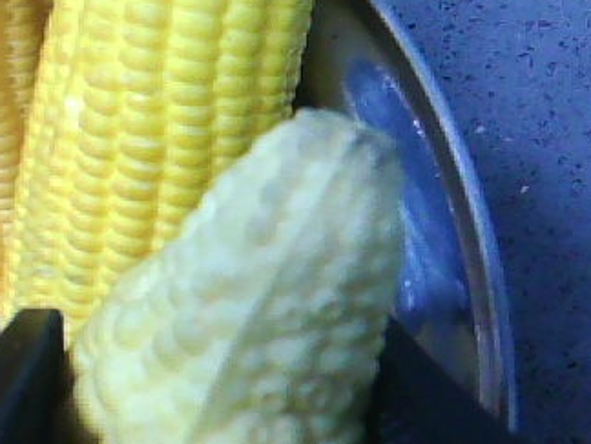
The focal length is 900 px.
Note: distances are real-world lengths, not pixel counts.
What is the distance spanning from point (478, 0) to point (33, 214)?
0.21 m

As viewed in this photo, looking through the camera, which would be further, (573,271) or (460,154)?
(573,271)

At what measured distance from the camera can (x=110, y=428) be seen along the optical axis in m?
0.10

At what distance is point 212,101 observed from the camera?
0.495 ft

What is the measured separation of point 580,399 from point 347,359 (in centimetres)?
20.4

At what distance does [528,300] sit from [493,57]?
0.09 metres

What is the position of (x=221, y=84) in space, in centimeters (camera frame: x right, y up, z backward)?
(-1.2, 2.3, -15.0)

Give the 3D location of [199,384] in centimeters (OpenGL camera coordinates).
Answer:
(-1.0, -1.7, -9.7)

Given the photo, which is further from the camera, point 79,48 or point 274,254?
point 79,48

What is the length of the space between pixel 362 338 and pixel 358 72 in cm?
7.8

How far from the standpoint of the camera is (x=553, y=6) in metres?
0.32

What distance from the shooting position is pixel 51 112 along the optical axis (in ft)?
0.53

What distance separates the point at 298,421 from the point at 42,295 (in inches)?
3.63

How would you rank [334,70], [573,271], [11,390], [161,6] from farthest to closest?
1. [573,271]
2. [334,70]
3. [161,6]
4. [11,390]

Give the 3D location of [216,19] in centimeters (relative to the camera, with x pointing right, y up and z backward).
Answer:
(-1.3, 3.3, -14.5)

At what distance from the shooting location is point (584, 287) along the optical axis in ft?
0.97

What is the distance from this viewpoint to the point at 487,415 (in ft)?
0.31

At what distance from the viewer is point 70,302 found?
0.17 metres

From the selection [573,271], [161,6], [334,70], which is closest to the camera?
[161,6]

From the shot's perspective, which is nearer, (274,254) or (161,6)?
(274,254)

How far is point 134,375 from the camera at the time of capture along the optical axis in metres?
0.10

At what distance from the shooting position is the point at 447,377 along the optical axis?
10.3 cm
